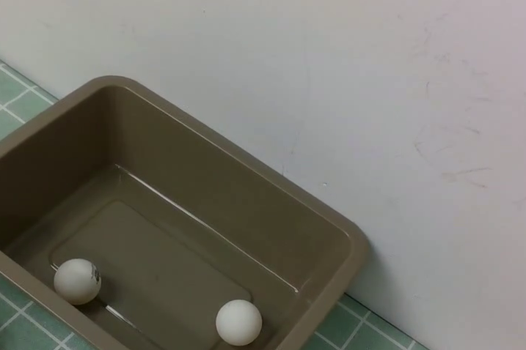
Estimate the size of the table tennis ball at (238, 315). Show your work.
Physical size ≈ 3.9 cm
Endpoints: (238, 299), (238, 345)
Size in the image = 345 - 299 = 46 px
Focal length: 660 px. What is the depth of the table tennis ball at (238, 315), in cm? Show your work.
Distance = focal length * physical size / size in the image = 660 * 3.9 / 46 = 56.0 cm
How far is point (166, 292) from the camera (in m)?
0.608
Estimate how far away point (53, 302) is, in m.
0.487
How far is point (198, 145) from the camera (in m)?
0.607
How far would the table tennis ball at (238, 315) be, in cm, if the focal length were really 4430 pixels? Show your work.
Distance = focal length * physical size / size in the image = 4430 * 3.9 / 46 = 375.6 cm
